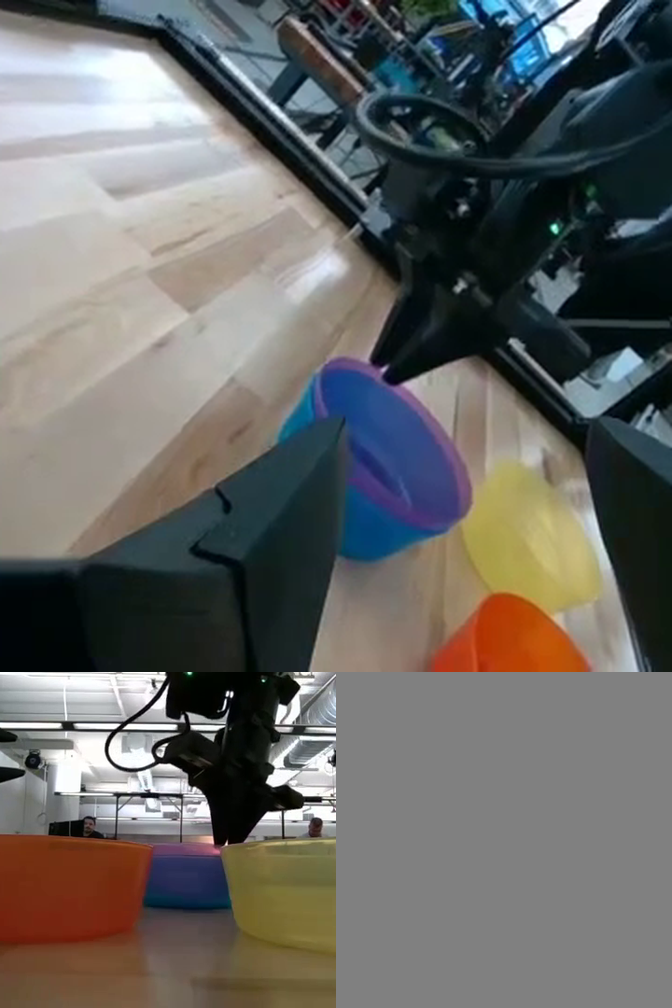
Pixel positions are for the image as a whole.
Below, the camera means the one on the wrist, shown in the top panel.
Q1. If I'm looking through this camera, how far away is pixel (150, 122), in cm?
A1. 55.6

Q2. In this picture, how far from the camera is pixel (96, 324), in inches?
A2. 13.2

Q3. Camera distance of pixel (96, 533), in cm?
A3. 25.2

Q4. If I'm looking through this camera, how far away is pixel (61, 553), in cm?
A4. 23.7

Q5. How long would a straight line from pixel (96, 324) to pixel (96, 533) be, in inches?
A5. 4.8

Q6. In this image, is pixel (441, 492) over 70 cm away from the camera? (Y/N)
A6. N

